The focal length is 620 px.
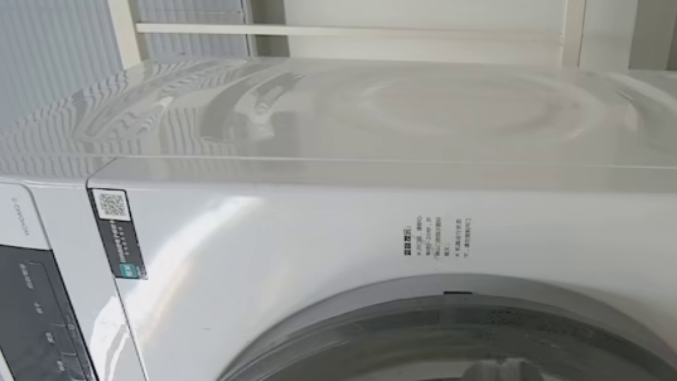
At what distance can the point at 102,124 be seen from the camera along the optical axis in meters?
0.521

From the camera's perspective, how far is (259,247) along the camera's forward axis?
42.6 cm

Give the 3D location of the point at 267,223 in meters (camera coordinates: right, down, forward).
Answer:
(-0.044, 0.022, 0.417)

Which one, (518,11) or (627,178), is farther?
(518,11)

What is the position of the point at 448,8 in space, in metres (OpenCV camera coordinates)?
(0.190, -0.315, 1.103)

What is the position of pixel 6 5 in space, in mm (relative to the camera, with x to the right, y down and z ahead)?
(-538, -299, 1201)

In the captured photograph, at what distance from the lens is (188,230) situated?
16.81 inches

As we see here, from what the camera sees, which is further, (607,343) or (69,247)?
(69,247)

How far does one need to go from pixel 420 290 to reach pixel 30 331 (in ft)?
0.949

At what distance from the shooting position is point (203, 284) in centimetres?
44.6

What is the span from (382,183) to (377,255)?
0.050 m

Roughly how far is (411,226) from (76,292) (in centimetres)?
23.4

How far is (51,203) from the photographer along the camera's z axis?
1.415 feet

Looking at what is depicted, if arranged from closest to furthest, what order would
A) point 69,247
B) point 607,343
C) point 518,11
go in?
point 607,343 → point 69,247 → point 518,11

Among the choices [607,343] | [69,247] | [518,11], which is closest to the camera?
[607,343]

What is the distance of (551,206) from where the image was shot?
0.377 m

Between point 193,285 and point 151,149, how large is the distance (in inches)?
3.80

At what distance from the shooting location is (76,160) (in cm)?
45.3

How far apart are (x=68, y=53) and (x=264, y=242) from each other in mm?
925

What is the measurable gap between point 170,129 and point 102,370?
184mm

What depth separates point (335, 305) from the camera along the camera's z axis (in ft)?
1.304

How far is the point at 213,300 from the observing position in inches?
17.72
